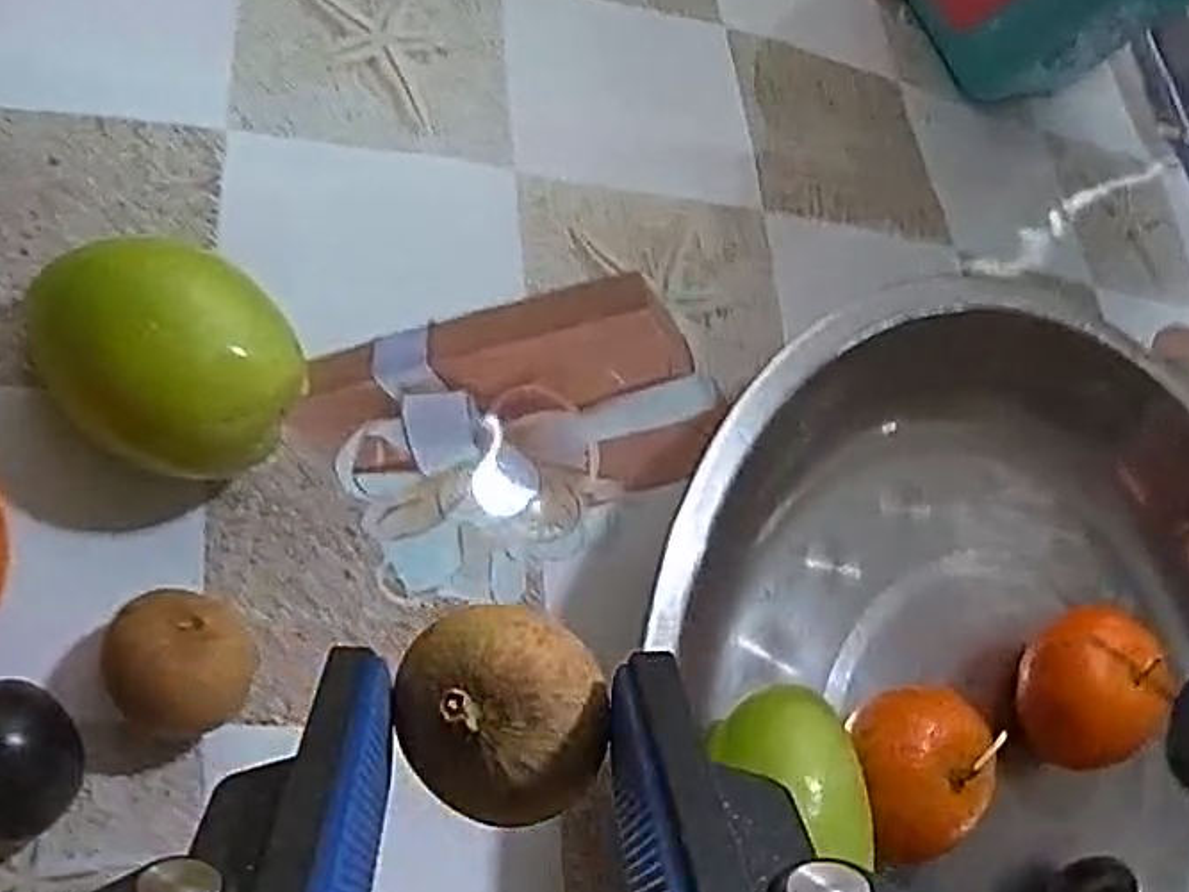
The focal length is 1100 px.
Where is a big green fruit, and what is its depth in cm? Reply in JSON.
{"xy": [163, 354], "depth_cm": 17.3}
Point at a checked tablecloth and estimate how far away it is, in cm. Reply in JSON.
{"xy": [114, 29], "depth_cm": 22.7}
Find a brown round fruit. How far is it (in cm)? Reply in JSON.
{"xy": [501, 716], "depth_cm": 11.3}
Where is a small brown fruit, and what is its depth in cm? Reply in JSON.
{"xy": [180, 657], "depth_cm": 16.7}
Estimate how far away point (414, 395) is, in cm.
22.2
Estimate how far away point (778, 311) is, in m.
0.261
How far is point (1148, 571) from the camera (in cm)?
27.3
